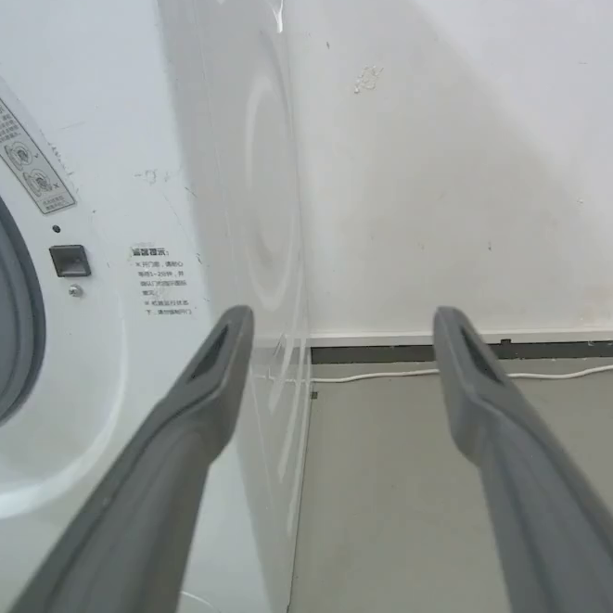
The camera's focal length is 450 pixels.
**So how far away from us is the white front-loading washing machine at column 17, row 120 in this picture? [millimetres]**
262 mm

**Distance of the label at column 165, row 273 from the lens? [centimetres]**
28.1 cm

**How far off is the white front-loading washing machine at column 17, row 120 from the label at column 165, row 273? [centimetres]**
12.2 cm

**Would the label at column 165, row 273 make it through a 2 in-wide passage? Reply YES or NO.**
YES

